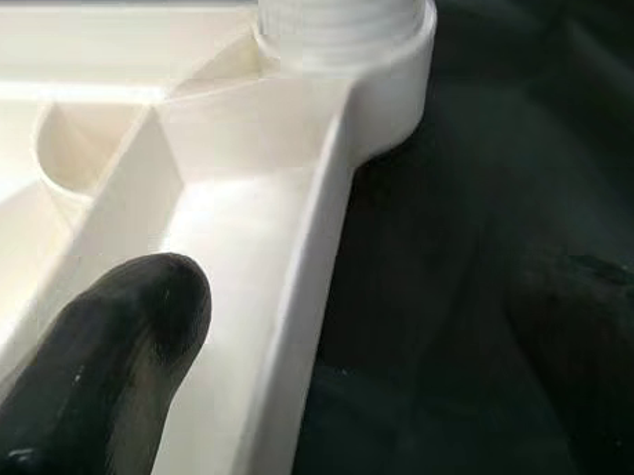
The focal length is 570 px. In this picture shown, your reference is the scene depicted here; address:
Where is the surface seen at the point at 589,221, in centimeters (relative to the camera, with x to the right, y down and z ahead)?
(7.5, -0.4, 15.6)

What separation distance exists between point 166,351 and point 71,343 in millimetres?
16

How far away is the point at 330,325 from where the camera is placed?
0.139 metres

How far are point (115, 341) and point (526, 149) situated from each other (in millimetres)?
148

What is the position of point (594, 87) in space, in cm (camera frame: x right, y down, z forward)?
(9.6, -5.2, 19.3)

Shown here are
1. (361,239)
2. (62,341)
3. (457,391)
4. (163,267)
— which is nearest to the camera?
(62,341)

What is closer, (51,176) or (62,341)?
(62,341)

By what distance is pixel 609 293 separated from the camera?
0.250 ft

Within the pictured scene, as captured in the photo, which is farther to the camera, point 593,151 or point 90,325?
point 593,151

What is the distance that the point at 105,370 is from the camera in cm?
6.4

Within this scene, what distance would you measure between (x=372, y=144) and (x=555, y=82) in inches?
2.94

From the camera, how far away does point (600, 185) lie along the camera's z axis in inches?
6.46

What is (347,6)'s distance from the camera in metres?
0.151

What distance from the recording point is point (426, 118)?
19.3 centimetres

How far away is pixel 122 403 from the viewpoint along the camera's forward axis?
0.208 feet

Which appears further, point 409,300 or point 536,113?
point 536,113

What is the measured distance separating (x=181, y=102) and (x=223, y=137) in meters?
0.016

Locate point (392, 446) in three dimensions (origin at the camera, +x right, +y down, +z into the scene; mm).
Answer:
(16, 44, 117)

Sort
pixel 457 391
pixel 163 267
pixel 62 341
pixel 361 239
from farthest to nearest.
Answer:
pixel 361 239, pixel 457 391, pixel 163 267, pixel 62 341

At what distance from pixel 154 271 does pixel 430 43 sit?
0.392 ft

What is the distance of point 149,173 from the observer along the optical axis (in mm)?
168

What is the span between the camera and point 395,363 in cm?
13.0

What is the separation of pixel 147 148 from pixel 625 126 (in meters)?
0.150
